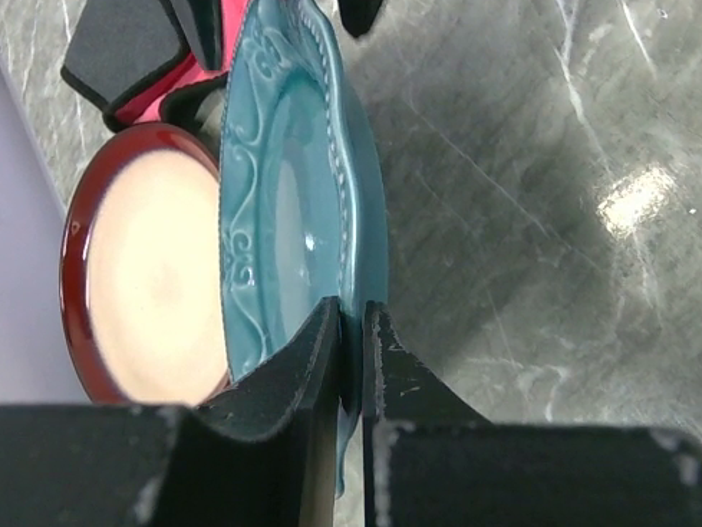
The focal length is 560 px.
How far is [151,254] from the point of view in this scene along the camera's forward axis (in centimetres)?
38.1

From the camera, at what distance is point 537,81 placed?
0.234m

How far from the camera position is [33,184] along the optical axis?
1.746 ft

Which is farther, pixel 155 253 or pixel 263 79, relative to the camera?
pixel 155 253

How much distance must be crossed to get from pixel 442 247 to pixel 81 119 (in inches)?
13.35

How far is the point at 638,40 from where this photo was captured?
0.210 meters

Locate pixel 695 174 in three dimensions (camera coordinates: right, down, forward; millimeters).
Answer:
(128, -33, 200)

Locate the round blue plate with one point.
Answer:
(299, 185)

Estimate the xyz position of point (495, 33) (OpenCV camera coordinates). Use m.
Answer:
(0.065, -0.103, 0.245)

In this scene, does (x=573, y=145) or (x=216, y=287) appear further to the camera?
(x=216, y=287)

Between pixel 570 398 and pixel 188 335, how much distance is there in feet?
0.762

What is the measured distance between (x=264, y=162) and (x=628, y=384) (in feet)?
0.552

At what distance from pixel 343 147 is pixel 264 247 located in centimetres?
9.6

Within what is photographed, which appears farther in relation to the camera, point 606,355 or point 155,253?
point 155,253

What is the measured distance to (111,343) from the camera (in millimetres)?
408

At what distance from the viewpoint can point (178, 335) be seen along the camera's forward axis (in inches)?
14.36

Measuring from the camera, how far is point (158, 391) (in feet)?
1.237

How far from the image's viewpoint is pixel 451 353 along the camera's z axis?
0.262 meters
